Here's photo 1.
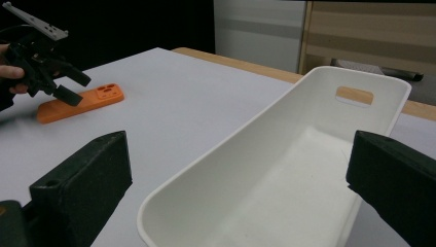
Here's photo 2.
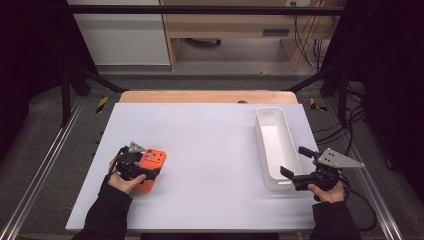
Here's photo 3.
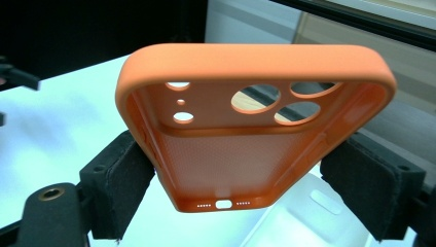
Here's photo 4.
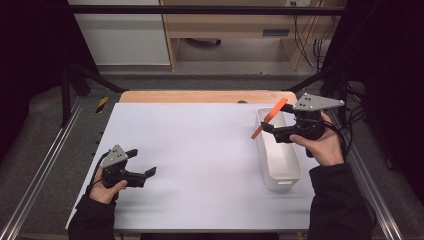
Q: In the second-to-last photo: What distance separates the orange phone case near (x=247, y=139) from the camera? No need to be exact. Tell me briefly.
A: Roughly 8 centimetres from the viewpoint.
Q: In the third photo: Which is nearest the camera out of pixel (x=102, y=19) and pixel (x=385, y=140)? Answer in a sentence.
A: Pixel (x=102, y=19) is nearer.
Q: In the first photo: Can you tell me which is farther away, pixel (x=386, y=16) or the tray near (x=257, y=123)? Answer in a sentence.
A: The farther one is pixel (x=386, y=16).
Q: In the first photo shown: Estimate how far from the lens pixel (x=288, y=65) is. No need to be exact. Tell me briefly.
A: About 155 centimetres.
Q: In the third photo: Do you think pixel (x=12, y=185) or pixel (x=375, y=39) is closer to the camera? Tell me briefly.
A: Looks like pixel (x=12, y=185).
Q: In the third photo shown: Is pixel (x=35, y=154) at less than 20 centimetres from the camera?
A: No
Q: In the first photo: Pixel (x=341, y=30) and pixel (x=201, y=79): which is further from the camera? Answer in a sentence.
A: Pixel (x=341, y=30) is farther.
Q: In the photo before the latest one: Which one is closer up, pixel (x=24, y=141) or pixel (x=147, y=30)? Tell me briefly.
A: Pixel (x=24, y=141), by the look of it.
